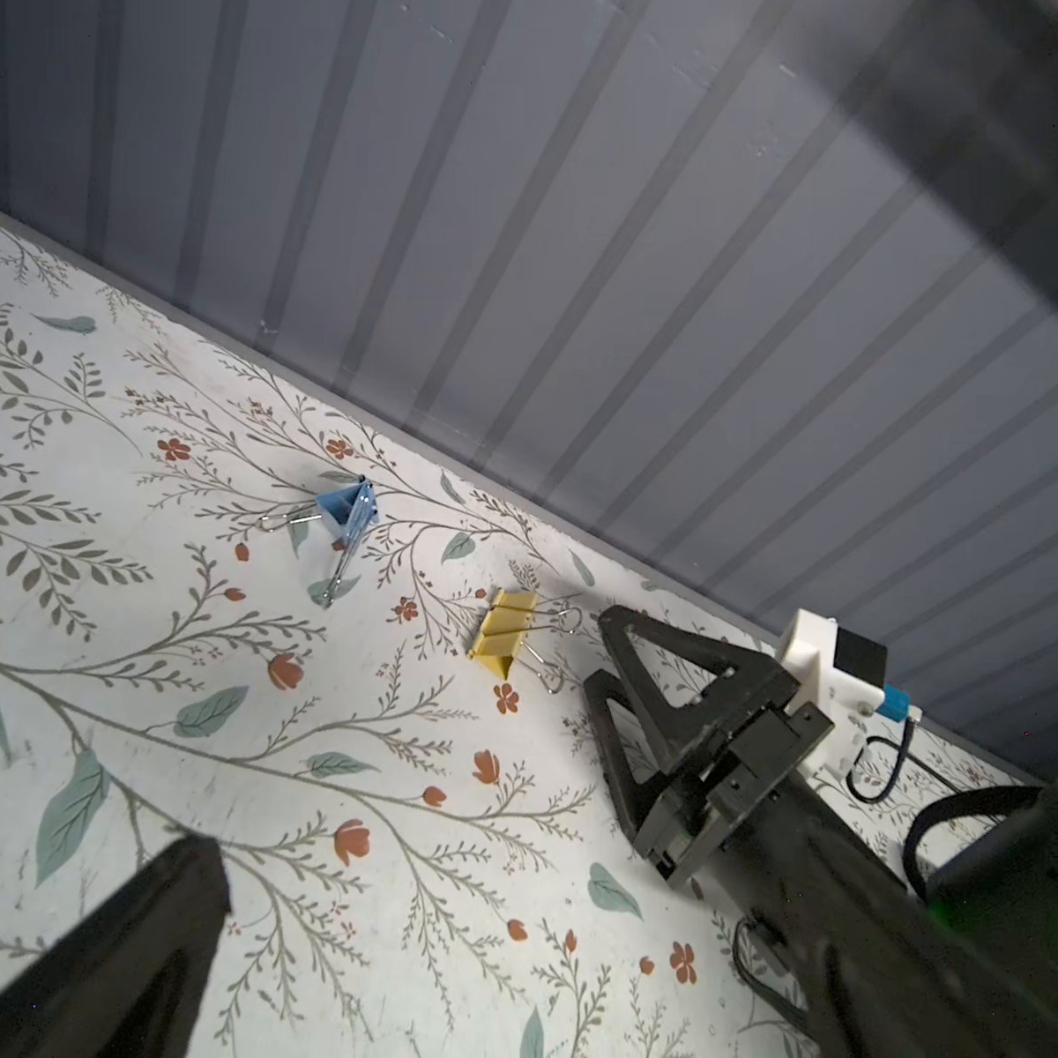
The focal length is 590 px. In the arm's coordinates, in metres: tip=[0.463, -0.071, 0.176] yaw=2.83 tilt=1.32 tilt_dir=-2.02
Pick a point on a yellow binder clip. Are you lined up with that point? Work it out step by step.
Yellow binder clip: pixel (517, 614)
Where the gripper would land if lowered straight down: (264, 1038)
Offset right in the image ≈ 0.086 m
Offset up in the image ≈ 0.180 m
Image right, in the arm's axes = (cos(yaw), sin(yaw)) = (cos(2.83), sin(2.83)) = (-0.952, 0.307)
Image up, in the arm's axes = (-sin(yaw), cos(yaw)) = (-0.307, -0.952)
Move = offset right * image right + offset up * image up = 0.086 * (-0.952, 0.307) + 0.180 * (-0.307, -0.952) = (-0.137, -0.145) m
Target = tip + move = (0.463, -0.071) + (-0.137, -0.145) = (0.326, -0.216) m
Distance to move = sqrt((-0.137)^2 + (-0.145)^2) = 0.199 m
Lined up (within 0.02 m)? 0.199 >= 0.02, so no
